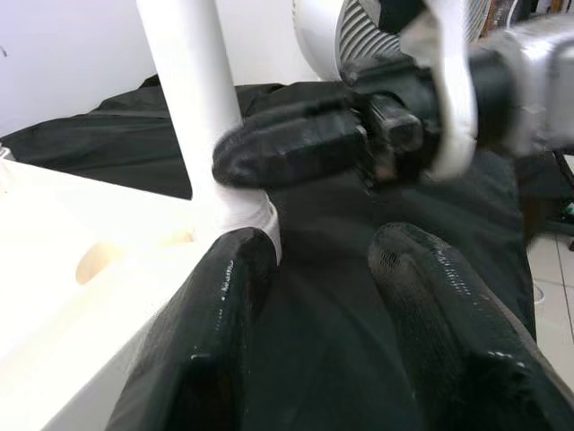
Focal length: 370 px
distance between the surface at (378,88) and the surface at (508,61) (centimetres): 4.8
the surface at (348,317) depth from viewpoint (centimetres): 19.2
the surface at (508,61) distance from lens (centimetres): 13.5
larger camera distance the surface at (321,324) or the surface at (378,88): surface at (321,324)
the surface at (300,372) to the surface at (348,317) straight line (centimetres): 3.9
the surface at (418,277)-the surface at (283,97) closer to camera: surface at (418,277)
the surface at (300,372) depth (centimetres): 17.1
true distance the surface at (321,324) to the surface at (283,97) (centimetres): 36.6
